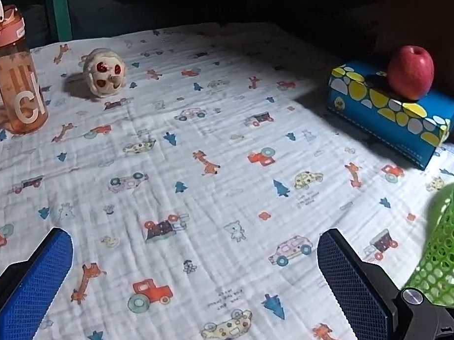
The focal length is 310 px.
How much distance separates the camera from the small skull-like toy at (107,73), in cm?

Estimated at 51.0cm.

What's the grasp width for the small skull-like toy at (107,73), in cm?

My estimate is 7.9cm.

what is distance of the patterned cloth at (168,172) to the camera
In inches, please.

Roughly 15.9in.

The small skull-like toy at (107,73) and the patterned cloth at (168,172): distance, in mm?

roughly 228mm

